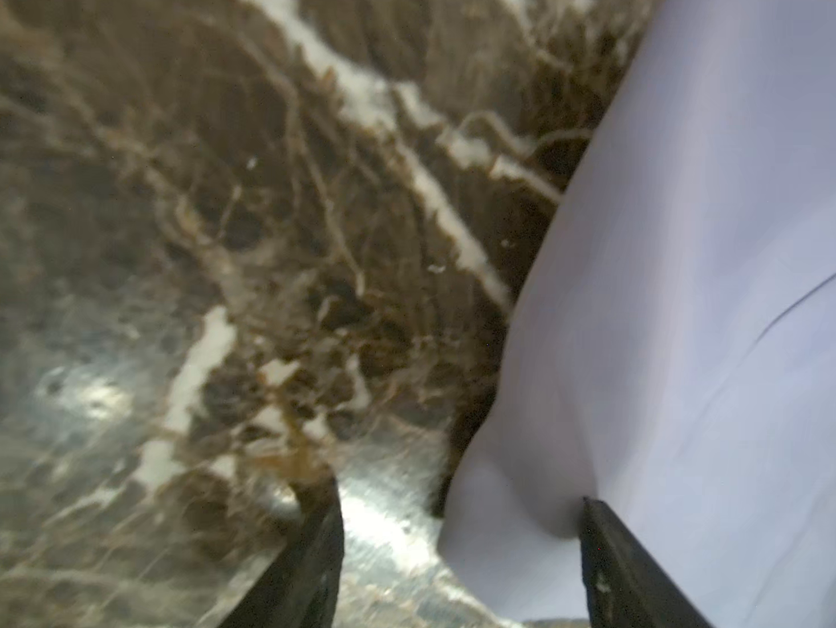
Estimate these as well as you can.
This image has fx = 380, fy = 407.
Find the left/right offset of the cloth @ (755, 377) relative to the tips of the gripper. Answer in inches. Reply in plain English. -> The off-center distance of the cloth @ (755, 377) from the gripper centerline is 3.7 inches to the right.
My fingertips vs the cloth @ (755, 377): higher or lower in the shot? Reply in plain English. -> The fingertips are lower in the shot.
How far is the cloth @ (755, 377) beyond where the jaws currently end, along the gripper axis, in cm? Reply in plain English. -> The axial distance from the jaws to the cloth @ (755, 377) is 3.5 centimetres.
